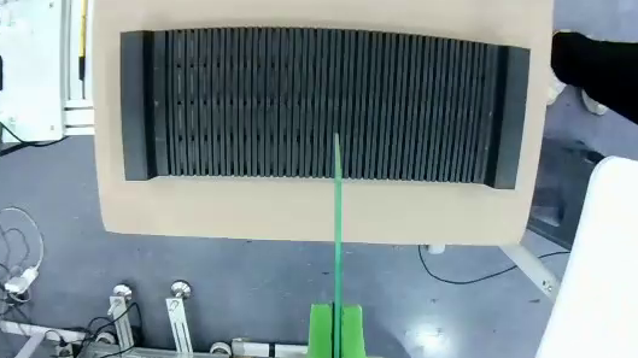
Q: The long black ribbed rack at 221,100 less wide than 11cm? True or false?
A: false
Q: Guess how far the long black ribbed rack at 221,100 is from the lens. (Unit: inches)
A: 19.0
